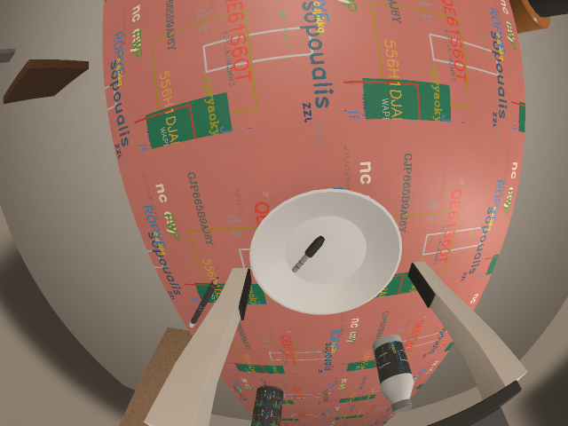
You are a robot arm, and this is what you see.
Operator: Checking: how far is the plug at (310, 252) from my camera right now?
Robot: It's about 24.6 cm away.
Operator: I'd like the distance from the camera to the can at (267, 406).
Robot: The can at (267, 406) sits about 38.0 cm away.
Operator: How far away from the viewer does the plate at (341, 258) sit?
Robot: Close to 25.9 cm.
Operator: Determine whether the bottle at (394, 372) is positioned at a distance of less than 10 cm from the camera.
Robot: Nope
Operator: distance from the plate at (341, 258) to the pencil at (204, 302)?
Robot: 20.5 cm or so.
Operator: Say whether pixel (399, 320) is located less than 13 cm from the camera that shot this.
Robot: Nope
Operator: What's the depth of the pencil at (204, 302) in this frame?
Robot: It's roughly 30.4 cm from the lens.
